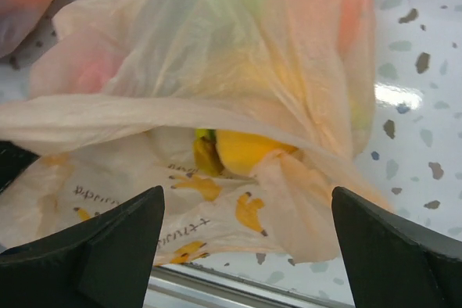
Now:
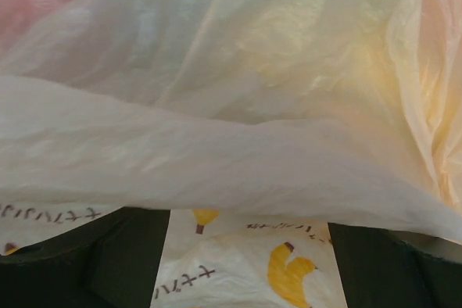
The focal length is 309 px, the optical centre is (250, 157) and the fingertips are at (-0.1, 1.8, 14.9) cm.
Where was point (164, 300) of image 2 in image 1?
[179, 239]
